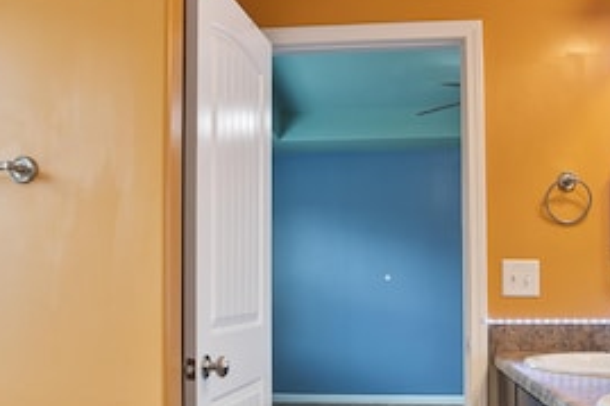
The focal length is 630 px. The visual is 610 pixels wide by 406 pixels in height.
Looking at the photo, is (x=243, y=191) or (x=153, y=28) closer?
(x=153, y=28)

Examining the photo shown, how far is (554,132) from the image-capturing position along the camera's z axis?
7.54 ft

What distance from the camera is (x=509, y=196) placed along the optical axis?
2.27m

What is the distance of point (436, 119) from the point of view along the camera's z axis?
5.77 metres

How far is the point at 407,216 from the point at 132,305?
196 inches

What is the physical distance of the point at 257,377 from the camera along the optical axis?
1.99 meters

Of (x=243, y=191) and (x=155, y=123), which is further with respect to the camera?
(x=243, y=191)

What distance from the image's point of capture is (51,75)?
60.4 inches

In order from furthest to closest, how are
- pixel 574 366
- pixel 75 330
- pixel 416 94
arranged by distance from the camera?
pixel 416 94, pixel 574 366, pixel 75 330

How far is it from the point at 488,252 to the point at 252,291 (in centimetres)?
86

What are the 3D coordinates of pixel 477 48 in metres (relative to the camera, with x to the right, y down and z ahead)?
(0.61, -0.53, 2.37)

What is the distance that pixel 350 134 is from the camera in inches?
239

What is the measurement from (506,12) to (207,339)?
1613mm

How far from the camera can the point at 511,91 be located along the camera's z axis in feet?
7.67

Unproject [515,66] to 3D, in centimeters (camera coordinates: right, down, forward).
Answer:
(75, -46, 235)

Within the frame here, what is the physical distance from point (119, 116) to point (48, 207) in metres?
0.27

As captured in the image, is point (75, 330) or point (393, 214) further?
point (393, 214)

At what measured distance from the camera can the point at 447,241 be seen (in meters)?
6.06

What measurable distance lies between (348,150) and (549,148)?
4094 mm

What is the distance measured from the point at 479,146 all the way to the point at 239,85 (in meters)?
0.89

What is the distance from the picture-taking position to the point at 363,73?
4657 millimetres

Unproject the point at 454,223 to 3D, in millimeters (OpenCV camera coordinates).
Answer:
(1427, 228, 6057)

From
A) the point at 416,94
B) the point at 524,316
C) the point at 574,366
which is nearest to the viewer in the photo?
the point at 574,366
